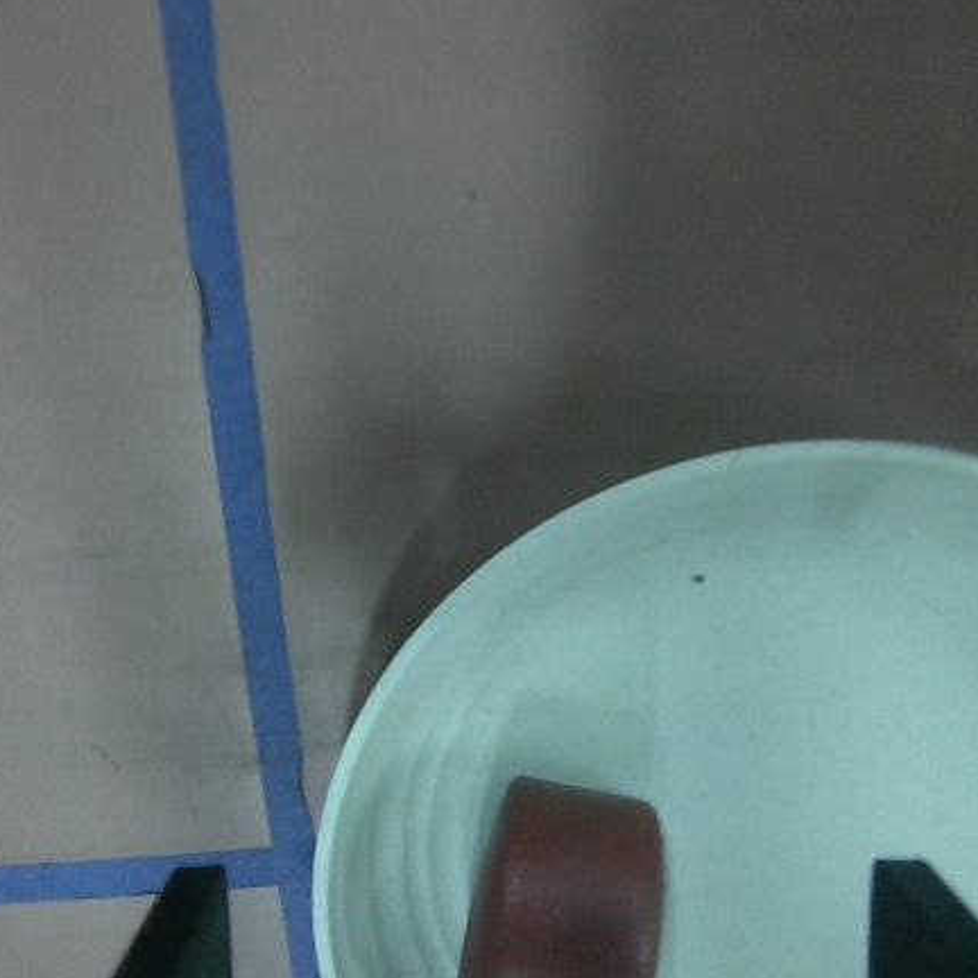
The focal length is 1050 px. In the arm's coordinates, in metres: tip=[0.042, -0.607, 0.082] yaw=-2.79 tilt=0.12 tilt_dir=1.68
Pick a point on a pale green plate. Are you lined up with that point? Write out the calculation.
Pale green plate: at (845, 653)
Going straight down, the gripper lands at: (527, 705)
Error right in the image ≈ 0.068 m
Error up in the image ≈ 0.012 m
Image right, in the arm's axes = (cos(yaw), sin(yaw)) = (cos(-2.79), sin(-2.79)) = (-0.939, -0.344)
Image up, in the arm's axes = (-sin(yaw), cos(yaw)) = (0.344, -0.939)
Move = error right × image right + error up × image up = 0.068 × (-0.939, -0.344) + 0.012 × (0.344, -0.939) = (-0.060, -0.035) m
Target = tip + move = (0.042, -0.607) + (-0.060, -0.035) = (-0.018, -0.642) m
Length of the move = √((-0.060)² + (-0.035)²) = 0.069 m
Lined up (within 0.02 m)? 0.069 ≥ 0.02, so no
